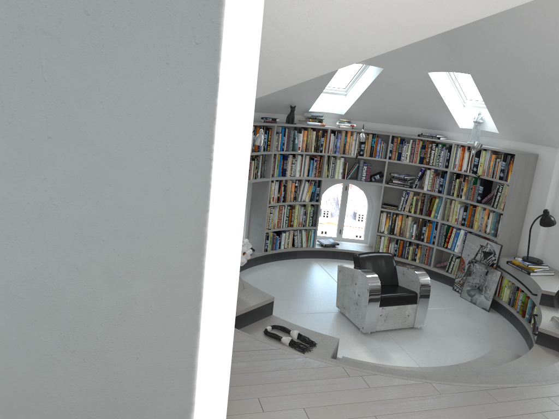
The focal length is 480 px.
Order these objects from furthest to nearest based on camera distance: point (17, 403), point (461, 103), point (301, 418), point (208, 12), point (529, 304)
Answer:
point (461, 103), point (529, 304), point (301, 418), point (17, 403), point (208, 12)

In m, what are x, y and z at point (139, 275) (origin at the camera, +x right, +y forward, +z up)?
(-0.61, 2.09, -0.35)

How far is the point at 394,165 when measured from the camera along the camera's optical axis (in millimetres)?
7568

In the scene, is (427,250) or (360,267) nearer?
(360,267)

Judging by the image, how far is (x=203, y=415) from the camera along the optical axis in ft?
7.69

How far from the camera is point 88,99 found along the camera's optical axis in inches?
73.9

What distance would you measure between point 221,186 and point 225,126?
26cm

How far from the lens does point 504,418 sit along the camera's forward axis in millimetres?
2949

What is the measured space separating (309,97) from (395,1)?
13.4ft

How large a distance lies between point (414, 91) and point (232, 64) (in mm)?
5086

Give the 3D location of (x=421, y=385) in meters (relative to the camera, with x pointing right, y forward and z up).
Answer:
(0.94, 3.21, -1.26)

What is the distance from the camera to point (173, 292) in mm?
2155

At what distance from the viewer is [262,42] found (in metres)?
3.18

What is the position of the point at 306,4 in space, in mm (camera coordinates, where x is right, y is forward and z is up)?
(154, 2753, 1084)

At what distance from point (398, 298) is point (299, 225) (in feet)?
7.79

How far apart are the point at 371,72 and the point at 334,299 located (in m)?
3.06

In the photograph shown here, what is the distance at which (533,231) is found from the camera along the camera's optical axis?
620 centimetres

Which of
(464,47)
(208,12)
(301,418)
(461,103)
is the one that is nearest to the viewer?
(208,12)

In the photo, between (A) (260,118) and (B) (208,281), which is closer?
(B) (208,281)

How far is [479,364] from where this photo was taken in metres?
4.59

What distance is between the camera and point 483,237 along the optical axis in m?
6.65

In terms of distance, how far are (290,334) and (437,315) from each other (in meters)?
2.73

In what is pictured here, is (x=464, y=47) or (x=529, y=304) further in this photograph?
(x=529, y=304)
